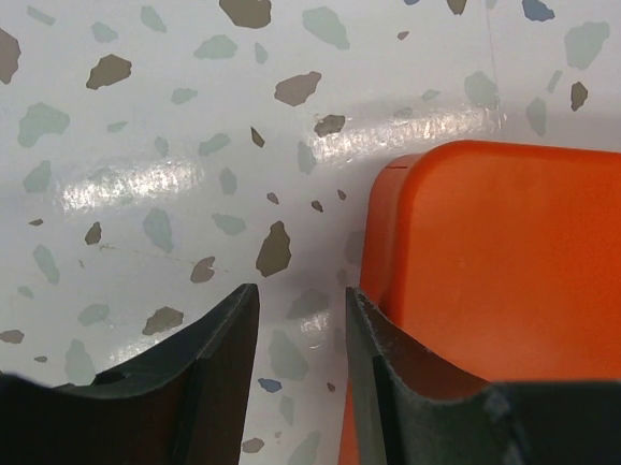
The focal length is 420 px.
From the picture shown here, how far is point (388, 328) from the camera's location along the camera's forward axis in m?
0.10

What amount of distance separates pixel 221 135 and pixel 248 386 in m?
0.10

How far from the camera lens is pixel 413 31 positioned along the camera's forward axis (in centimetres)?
17.6

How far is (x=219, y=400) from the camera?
0.09 metres

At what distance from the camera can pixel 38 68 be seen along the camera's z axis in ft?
0.56

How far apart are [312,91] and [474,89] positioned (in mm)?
72

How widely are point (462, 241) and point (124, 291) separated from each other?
5.60 inches

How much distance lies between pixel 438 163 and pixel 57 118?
15.2cm

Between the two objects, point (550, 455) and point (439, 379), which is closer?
point (550, 455)

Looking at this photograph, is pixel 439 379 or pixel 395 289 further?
pixel 395 289

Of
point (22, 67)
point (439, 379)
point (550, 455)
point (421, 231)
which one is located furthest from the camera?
point (22, 67)

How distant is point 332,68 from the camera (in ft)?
0.58

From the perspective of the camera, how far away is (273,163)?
0.18 m

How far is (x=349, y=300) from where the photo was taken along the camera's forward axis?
5.00 inches

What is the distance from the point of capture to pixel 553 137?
0.615ft

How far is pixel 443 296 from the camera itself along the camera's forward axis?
0.13 m

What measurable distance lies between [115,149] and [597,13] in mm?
220

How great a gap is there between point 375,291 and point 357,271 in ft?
0.13

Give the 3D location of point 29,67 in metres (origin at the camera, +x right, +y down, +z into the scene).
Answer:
(-0.112, -0.066, 0.169)

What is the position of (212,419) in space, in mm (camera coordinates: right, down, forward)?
(-20, 38, 85)

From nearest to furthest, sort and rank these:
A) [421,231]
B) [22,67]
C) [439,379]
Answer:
[439,379]
[421,231]
[22,67]

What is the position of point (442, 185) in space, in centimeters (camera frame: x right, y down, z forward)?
(4.1, -1.5, 12.8)

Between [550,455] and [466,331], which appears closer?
[550,455]
